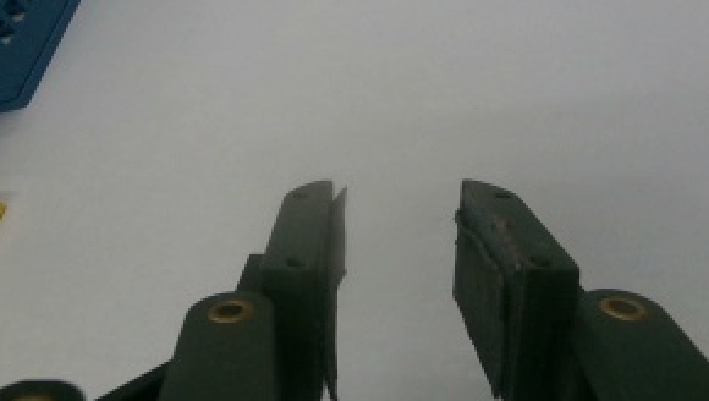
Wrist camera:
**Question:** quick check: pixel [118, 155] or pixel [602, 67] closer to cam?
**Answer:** pixel [602, 67]

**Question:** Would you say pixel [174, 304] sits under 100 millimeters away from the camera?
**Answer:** no

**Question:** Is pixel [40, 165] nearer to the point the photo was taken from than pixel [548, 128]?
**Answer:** no

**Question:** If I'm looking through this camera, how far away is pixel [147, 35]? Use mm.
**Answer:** approx. 296 millimeters

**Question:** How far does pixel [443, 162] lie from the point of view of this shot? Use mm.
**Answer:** approx. 186 millimeters

